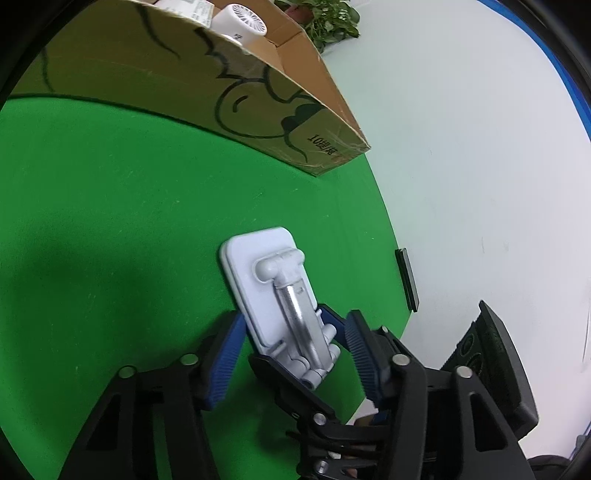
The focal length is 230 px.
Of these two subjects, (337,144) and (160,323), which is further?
(337,144)

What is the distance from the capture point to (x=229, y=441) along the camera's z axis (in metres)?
0.081

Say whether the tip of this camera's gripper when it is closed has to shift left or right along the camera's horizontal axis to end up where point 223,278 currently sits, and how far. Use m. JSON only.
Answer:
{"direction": "left", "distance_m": 0.037}

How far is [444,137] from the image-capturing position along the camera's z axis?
21.09 inches

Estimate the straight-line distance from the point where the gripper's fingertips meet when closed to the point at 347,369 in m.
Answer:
0.102

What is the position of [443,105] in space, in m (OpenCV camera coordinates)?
(0.494, -0.502, 0.513)

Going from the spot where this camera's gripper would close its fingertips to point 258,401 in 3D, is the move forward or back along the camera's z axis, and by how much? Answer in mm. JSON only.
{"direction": "back", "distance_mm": 26}

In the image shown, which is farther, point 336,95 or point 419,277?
point 419,277

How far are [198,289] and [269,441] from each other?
9.5 centimetres

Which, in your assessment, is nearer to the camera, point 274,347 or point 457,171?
point 274,347

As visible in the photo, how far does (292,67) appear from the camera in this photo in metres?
0.296

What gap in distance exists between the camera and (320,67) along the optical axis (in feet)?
0.878

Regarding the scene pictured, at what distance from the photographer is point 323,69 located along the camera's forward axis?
0.265 meters

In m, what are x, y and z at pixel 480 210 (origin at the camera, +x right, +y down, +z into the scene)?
(0.543, -0.132, 0.496)

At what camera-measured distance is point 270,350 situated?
117 millimetres

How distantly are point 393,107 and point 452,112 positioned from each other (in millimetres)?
214

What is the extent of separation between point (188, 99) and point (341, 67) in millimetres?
973

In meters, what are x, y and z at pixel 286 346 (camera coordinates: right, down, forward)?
(-0.005, 0.053, 0.125)

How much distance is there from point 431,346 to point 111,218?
79.0 centimetres

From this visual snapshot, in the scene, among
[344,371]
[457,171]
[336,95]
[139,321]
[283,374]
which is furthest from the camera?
[457,171]

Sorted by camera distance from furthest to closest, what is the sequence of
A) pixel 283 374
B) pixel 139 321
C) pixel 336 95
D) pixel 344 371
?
1. pixel 336 95
2. pixel 344 371
3. pixel 283 374
4. pixel 139 321

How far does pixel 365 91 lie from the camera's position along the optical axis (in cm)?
67.0

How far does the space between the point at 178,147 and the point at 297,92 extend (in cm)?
8.3

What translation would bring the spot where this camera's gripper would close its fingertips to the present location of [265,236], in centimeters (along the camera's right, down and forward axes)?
(-1.8, -4.6, 0.7)

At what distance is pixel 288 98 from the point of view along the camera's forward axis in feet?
0.412

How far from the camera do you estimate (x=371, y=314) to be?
275mm
